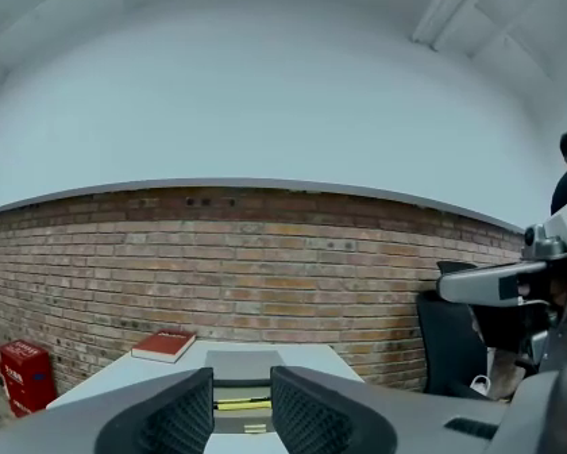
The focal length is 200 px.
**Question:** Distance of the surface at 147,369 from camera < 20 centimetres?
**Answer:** Nope.

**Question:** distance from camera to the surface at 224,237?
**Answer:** 83.5 centimetres.

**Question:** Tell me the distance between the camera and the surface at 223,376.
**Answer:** 39.6 centimetres.

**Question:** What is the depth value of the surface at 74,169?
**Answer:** 66.0 centimetres.

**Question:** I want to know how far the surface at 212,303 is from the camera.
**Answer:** 76.4 centimetres.

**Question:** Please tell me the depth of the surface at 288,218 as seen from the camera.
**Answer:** 89.5 centimetres.

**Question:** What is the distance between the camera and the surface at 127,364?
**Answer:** 40.8 centimetres.

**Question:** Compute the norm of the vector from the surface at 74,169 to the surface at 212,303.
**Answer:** 91.8 centimetres.

